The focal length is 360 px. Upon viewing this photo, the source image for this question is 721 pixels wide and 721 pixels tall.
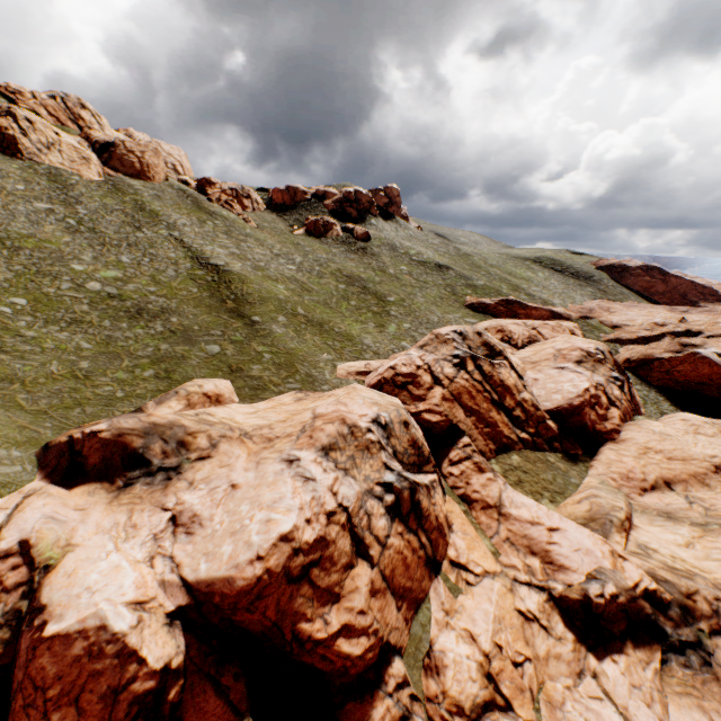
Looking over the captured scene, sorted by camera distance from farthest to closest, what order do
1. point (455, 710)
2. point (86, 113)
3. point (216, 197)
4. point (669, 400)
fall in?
point (86, 113)
point (216, 197)
point (669, 400)
point (455, 710)

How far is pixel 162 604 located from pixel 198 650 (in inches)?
82.3

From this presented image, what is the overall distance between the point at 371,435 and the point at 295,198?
68.4 m

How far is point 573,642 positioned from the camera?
17781 mm

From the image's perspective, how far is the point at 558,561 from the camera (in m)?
20.3

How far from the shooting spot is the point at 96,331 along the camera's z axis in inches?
1150

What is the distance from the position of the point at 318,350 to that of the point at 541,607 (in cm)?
2589

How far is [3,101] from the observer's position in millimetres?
58688

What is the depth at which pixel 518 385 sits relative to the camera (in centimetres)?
3178

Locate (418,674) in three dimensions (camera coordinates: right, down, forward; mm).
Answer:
(2550, 13789, 15844)

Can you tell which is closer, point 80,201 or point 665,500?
point 665,500

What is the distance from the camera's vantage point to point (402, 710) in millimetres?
14586

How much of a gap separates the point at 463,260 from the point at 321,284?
37388mm

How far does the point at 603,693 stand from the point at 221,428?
2240 centimetres

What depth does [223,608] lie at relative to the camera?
1308cm

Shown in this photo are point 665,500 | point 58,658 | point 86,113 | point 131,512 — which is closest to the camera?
point 58,658

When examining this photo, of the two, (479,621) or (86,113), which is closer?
(479,621)

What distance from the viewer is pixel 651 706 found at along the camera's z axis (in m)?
15.7

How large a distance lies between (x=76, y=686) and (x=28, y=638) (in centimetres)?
239

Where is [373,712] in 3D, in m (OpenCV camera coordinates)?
(0.51, 13.95, 14.28)

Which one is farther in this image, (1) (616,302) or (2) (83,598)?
(1) (616,302)

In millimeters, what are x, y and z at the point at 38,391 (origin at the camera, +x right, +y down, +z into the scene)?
(-20353, 1960, 22812)

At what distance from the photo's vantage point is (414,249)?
70.6 meters
